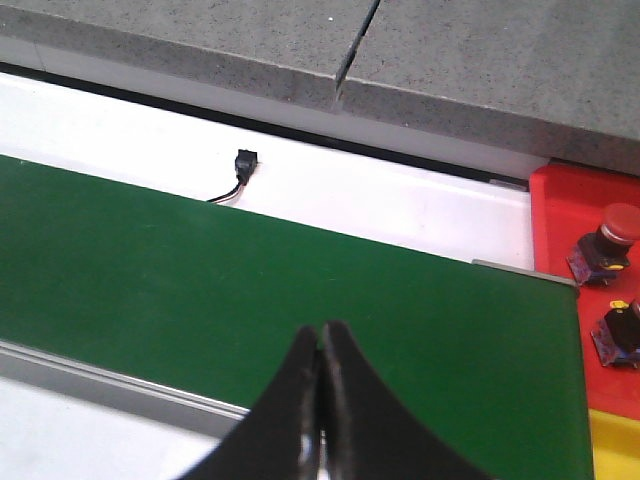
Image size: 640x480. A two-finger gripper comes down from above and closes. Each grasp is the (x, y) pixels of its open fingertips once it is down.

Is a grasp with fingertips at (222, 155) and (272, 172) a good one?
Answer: Yes

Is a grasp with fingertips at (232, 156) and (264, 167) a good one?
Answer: Yes

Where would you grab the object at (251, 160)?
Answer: [[217, 157], [275, 173]]

